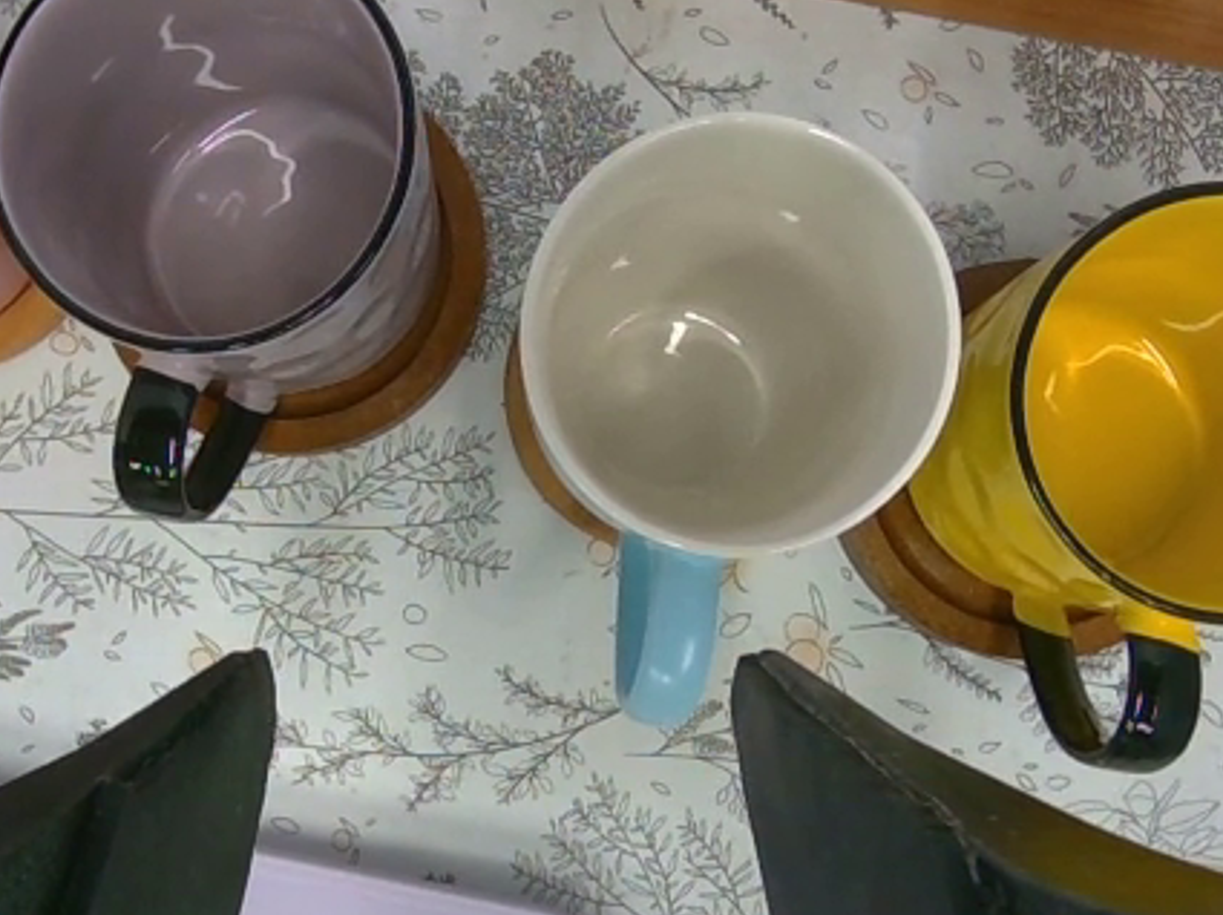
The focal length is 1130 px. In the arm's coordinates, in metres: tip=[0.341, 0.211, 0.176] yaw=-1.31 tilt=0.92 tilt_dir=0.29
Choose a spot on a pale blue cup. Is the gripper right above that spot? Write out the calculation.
Pale blue cup: at (738, 332)
Spot straight below the gripper: (531, 634)
Error right in the picture: about 0.056 m
Error up in the picture: about 0.082 m
Picture right, in the arm's axes = (cos(yaw), sin(yaw)) = (cos(-1.31), sin(-1.31)) = (0.258, -0.966)
Picture up, in the arm's axes = (-sin(yaw), cos(yaw)) = (0.966, 0.258)
Move = error right * picture right + error up * picture up = 0.056 * (0.258, -0.966) + 0.082 * (0.966, 0.258) = (0.094, -0.033) m
New position = tip + move = (0.341, 0.211) + (0.094, -0.033) = (0.435, 0.178) m
Distance to move = sqrt(0.094^2 + (-0.033)^2) = 0.100 m
Lined up (within 0.02 m)? 0.100 >= 0.02, so no
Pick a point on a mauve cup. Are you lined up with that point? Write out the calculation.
Mauve cup: at (214, 182)
Spot straight below the gripper: (531, 634)
Error right in the picture: about -0.085 m
Error up in the picture: about 0.123 m
Picture right, in the arm's axes = (cos(yaw), sin(yaw)) = (cos(-1.31), sin(-1.31)) = (0.258, -0.966)
Picture up, in the arm's axes = (-sin(yaw), cos(yaw)) = (0.966, 0.258)
Move = error right * picture right + error up * picture up = -0.085 * (0.258, -0.966) + 0.123 * (0.966, 0.258) = (0.097, 0.114) m
New position = tip + move = (0.341, 0.211) + (0.097, 0.114) = (0.438, 0.325) m
Distance to move = sqrt(0.097^2 + 0.114^2) = 0.150 m
Lined up (within 0.02 m)? 0.150 >= 0.02, so no
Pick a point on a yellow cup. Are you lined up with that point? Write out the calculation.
Yellow cup: at (1178, 447)
Spot straight below the gripper: (531, 634)
Error right in the picture: about 0.173 m
Error up in the picture: about 0.050 m
Picture right, in the arm's axes = (cos(yaw), sin(yaw)) = (cos(-1.31), sin(-1.31)) = (0.258, -0.966)
Picture up, in the arm's axes = (-sin(yaw), cos(yaw)) = (0.966, 0.258)
Move = error right * picture right + error up * picture up = 0.173 * (0.258, -0.966) + 0.050 * (0.966, 0.258) = (0.093, -0.154) m
New position = tip + move = (0.341, 0.211) + (0.093, -0.154) = (0.434, 0.057) m
Distance to move = sqrt(0.093^2 + (-0.154)^2) = 0.180 m
Lined up (within 0.02 m)? 0.180 >= 0.02, so no
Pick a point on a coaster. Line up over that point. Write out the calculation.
Coaster: at (896, 556)
Spot straight below the gripper: (531, 634)
Error right in the picture: about 0.099 m
Error up in the picture: about 0.021 m
Picture right, in the arm's axes = (cos(yaw), sin(yaw)) = (cos(-1.31), sin(-1.31)) = (0.258, -0.966)
Picture up, in the arm's axes = (-sin(yaw), cos(yaw)) = (0.966, 0.258)
Move = error right * picture right + error up * picture up = 0.099 * (0.258, -0.966) + 0.021 * (0.966, 0.258) = (0.046, -0.090) m
New position = tip + move = (0.341, 0.211) + (0.046, -0.090) = (0.387, 0.121) m
Distance to move = sqrt(0.046^2 + (-0.090)^2) = 0.101 m
Already lined up (within 0.02 m)? 0.101 >= 0.02, so no
